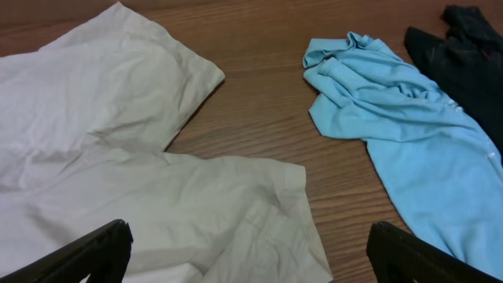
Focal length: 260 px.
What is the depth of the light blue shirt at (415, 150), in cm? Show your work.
True span ≈ 13.9 cm
Edge pixels: (383, 181), (461, 108)
Span in the image = √((461 − 383)² + (181 − 108)²) = 107 px
Distance from the camera = focal length × true span / span in the image = 260 × 13.9 / 107 = 33.8 cm
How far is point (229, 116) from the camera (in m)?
0.365
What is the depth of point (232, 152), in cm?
34.4
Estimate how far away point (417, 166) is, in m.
0.338
